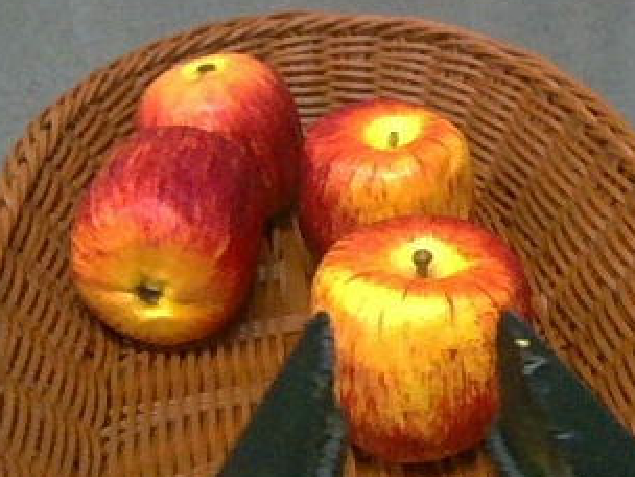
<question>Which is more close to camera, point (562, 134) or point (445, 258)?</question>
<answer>Point (445, 258).</answer>
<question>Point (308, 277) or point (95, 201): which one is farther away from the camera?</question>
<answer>Point (308, 277).</answer>
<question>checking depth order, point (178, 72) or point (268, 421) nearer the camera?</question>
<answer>Point (268, 421).</answer>
